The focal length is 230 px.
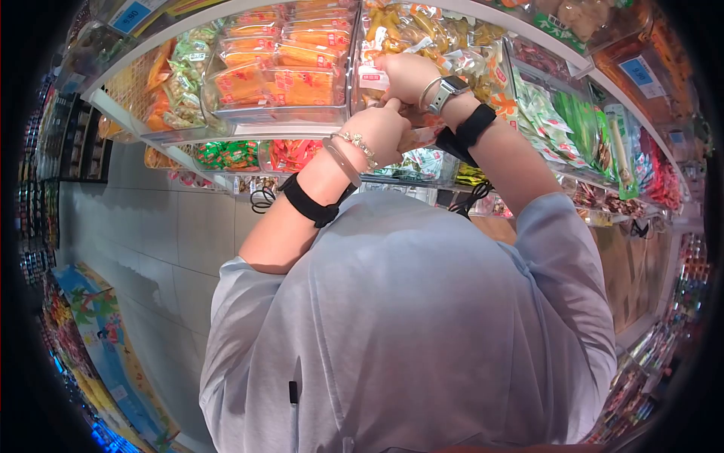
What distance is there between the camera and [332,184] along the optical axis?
0.770ft

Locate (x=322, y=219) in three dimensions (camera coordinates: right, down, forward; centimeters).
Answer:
(-5.4, 0.8, 26.1)

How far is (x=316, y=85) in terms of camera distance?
0.278 meters

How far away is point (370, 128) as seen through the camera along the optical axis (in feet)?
0.770

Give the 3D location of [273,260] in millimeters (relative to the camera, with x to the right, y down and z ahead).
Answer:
(-110, 56, 245)

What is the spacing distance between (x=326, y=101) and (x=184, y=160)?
1.822ft

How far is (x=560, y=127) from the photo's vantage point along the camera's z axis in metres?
0.342

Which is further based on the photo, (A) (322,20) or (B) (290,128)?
(B) (290,128)

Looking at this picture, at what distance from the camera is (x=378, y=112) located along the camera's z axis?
0.828 ft

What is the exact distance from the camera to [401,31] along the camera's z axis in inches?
11.02

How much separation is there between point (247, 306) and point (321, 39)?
1.208ft

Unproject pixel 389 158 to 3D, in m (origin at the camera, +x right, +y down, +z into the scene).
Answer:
(0.022, -0.061, 0.260)

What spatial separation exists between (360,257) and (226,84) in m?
0.335

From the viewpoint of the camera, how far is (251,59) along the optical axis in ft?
0.865

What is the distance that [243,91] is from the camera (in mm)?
300

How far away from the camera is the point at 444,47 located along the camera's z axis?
0.917ft

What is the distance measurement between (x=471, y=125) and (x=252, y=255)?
0.294m

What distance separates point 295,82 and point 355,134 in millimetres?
143

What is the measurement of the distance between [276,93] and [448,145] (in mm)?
259
